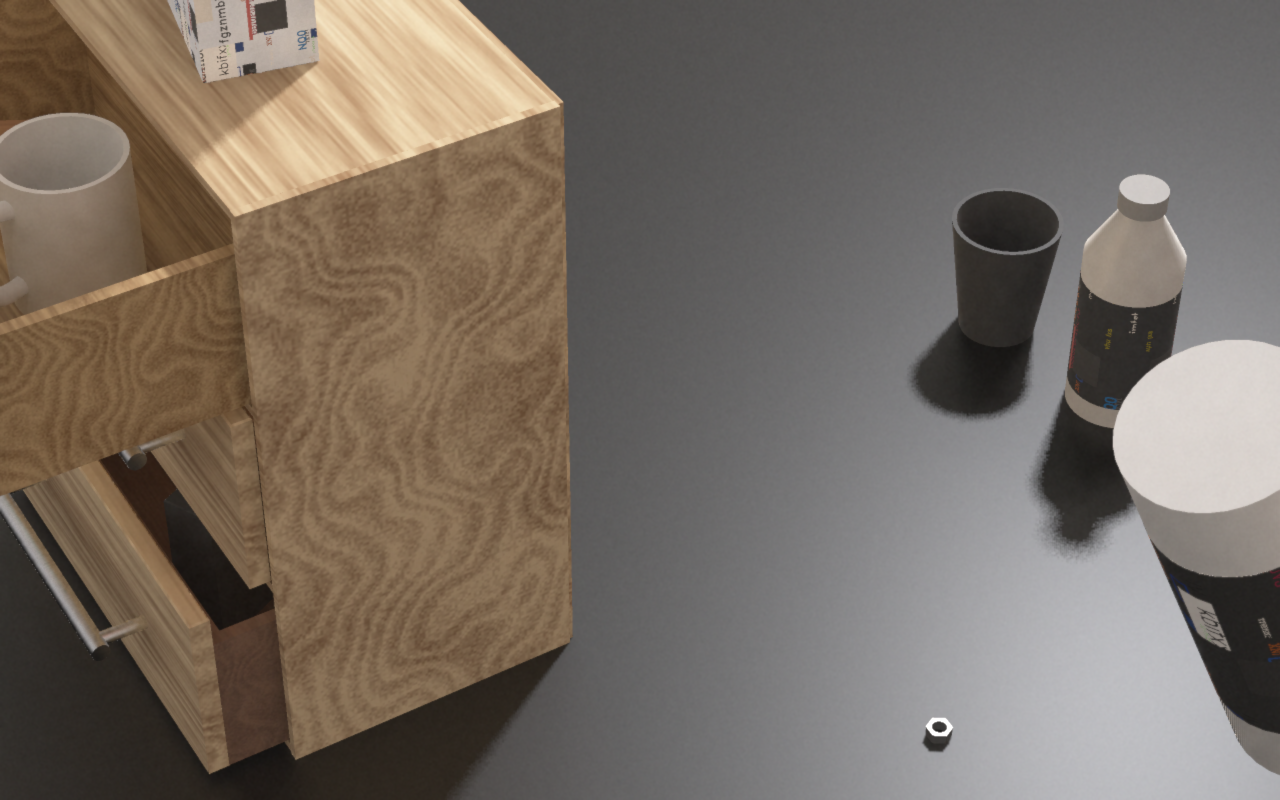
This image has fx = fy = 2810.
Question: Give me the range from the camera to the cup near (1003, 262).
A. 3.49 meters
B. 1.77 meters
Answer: B

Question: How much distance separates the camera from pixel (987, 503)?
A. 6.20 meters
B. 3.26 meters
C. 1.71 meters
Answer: C

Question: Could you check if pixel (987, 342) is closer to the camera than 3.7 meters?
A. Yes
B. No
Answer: A

